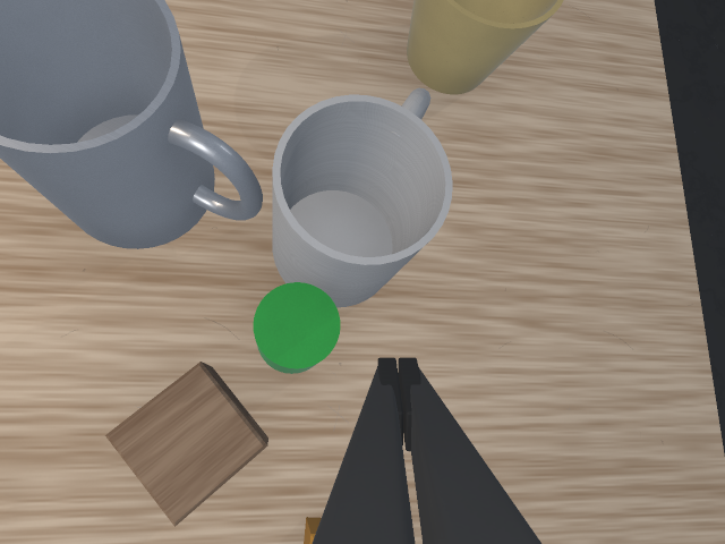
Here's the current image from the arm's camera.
Measure how far the mug at (357,193) and the cylinder at (296,326) are from each other.
Answer: 105 mm.
Measure how far pixel (465,85) and pixel (160,196) are from each other.
Answer: 201 mm.
Measure how far the block at (188,441) and the cup at (468,40) are from each other.
Answer: 242 mm.
Measure how far pixel (675,190) and pixel (429,342) are from each other.
Answer: 208 mm.
Measure how far pixel (561,222) and pixel (709,468) are from each other.
Answer: 171 mm.
